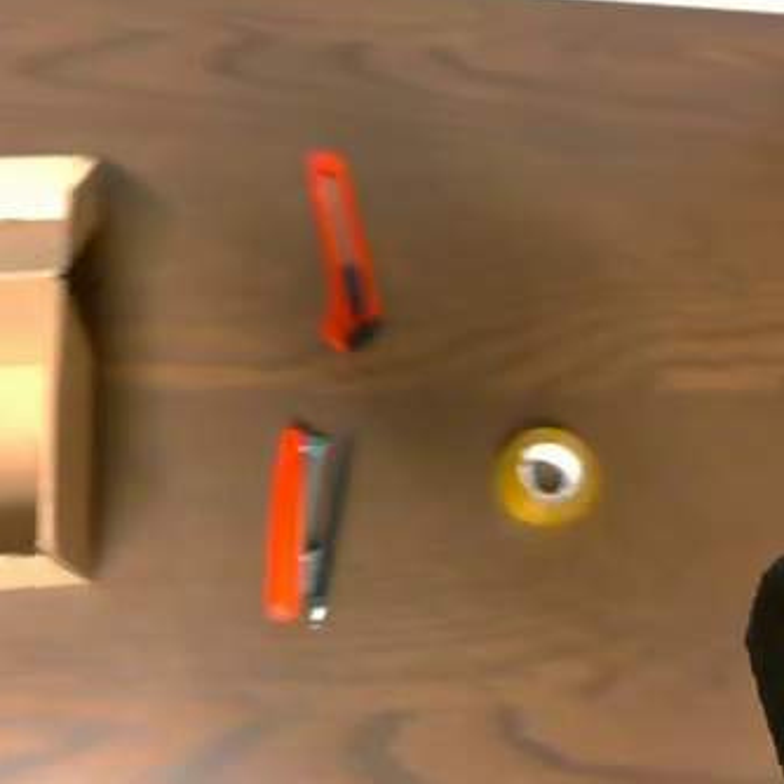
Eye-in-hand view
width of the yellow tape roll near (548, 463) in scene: 6.1 cm
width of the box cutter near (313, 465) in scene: 3.9 cm
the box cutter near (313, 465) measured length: 10.5 cm
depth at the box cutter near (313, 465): 44.9 cm
